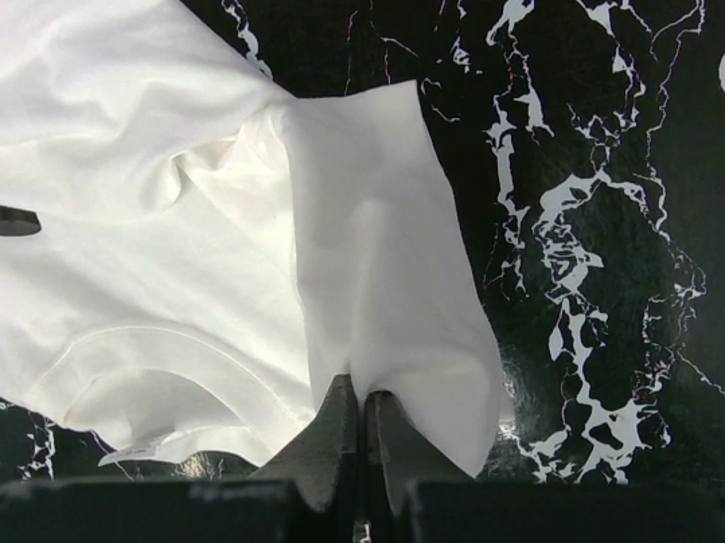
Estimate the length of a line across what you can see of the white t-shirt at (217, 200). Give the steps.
Physical size ≈ 20.3 cm
Edge pixels: (217, 38), (217, 449)
Apparent size = 449 - 38 = 411 px
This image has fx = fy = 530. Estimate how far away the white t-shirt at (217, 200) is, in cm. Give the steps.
Distance from the camera = focal length · physical size / apparent size = 530 · 20.3 / 411 = 26.2 cm
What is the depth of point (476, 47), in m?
0.220
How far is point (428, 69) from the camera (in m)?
0.225
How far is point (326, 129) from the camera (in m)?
0.206
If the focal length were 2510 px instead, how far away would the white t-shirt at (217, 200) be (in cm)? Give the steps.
Distance from the camera = focal length · physical size / apparent size = 2510 · 20.3 / 411 = 124.0 cm
